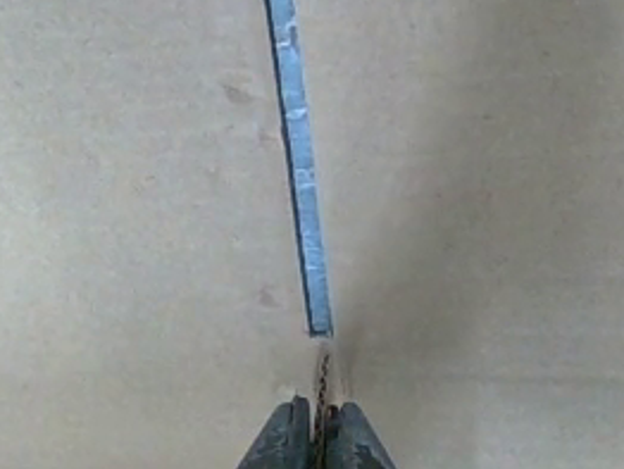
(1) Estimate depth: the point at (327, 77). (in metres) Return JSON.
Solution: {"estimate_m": 0.129}
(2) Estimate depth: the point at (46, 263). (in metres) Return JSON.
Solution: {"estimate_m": 0.152}
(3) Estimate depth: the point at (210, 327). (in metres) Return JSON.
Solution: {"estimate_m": 0.153}
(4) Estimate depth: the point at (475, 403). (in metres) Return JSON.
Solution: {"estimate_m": 0.151}
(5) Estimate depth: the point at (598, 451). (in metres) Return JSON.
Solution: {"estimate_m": 0.150}
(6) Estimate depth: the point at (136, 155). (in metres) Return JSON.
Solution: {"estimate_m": 0.140}
